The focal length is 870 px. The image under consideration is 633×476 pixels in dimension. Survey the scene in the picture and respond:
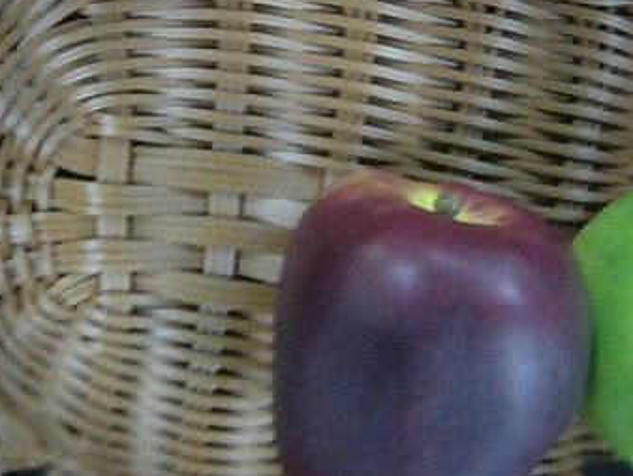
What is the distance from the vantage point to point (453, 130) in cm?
24.4

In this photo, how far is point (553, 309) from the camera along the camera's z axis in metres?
0.186

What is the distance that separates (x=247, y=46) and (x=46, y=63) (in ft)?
0.176

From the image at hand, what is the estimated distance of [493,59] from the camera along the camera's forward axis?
241 mm

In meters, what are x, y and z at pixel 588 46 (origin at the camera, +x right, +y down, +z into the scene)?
(0.076, -0.054, 0.246)

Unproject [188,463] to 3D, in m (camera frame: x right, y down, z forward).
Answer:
(-0.037, 0.064, 0.252)

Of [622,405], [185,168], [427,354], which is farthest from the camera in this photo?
[185,168]

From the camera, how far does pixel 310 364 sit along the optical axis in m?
0.192

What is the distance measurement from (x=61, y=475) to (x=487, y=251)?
0.138 meters

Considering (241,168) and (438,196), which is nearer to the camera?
(438,196)

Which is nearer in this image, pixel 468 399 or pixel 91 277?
pixel 468 399

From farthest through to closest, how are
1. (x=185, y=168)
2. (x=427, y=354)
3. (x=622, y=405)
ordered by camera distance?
1. (x=185, y=168)
2. (x=622, y=405)
3. (x=427, y=354)

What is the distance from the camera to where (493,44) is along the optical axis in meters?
0.240

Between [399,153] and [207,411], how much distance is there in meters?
0.091

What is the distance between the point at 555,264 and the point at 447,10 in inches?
3.30

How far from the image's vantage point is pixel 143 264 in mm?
239

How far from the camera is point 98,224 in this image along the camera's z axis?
9.25 inches

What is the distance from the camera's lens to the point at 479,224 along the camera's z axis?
0.627 ft

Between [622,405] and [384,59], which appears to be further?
[384,59]

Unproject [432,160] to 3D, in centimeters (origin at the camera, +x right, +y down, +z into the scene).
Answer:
(3.2, -2.2, 24.4)

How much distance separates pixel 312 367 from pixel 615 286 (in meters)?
0.077

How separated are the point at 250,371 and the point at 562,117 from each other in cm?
11.4

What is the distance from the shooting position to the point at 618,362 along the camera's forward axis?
0.211 m
